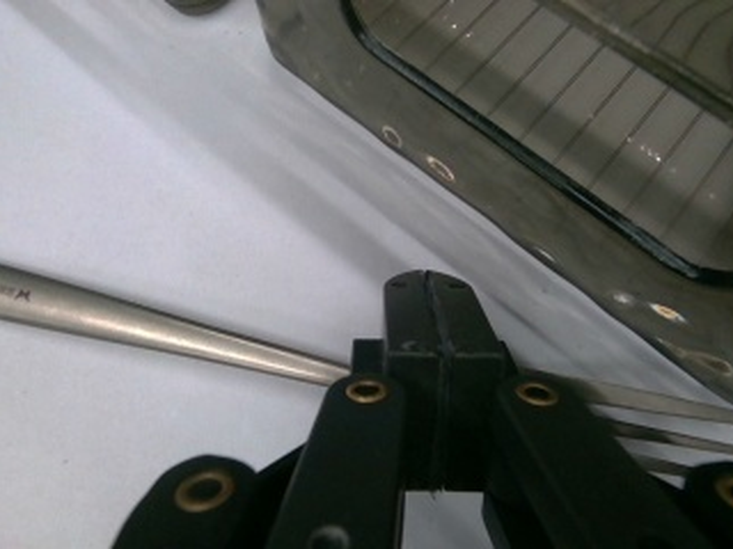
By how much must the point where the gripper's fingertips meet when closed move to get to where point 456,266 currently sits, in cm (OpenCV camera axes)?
(1.1, -1.1, 0.5)

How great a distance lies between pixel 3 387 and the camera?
110 mm

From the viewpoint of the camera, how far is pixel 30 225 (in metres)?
0.122

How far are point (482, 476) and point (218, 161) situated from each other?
9.6cm

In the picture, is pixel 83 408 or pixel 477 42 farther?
pixel 477 42

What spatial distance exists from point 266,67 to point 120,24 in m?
0.045

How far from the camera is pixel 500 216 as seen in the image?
0.374 ft

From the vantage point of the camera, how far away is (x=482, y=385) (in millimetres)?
74

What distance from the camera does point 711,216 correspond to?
11.7cm

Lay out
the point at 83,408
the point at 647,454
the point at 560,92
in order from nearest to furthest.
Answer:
the point at 647,454 → the point at 83,408 → the point at 560,92

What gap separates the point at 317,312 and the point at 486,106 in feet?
0.228

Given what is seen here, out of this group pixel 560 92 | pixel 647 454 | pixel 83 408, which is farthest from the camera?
pixel 560 92

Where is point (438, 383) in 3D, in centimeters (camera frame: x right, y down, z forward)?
(1.1, 1.6, 7.4)

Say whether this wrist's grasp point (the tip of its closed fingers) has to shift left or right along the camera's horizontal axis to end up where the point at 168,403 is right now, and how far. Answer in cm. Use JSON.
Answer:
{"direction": "left", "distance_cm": 5.3}

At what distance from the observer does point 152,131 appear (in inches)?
5.10

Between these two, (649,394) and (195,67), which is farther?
(195,67)

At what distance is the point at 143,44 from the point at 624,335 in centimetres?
14.6

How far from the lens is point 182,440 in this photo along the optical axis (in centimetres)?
10.6

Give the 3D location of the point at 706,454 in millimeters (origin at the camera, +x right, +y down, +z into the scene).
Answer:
(65, 34, 93)

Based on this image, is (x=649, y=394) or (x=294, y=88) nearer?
(x=649, y=394)

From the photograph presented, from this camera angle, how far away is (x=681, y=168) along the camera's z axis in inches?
4.78

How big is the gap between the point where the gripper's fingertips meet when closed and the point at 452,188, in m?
0.032

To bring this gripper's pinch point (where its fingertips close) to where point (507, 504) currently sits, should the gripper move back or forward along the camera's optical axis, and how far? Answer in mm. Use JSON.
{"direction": "back", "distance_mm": 43}

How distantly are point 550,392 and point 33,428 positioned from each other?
10.7cm

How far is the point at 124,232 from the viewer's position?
4.76 inches

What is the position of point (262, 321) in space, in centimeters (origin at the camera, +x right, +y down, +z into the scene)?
(-2.4, 1.1, 11.4)
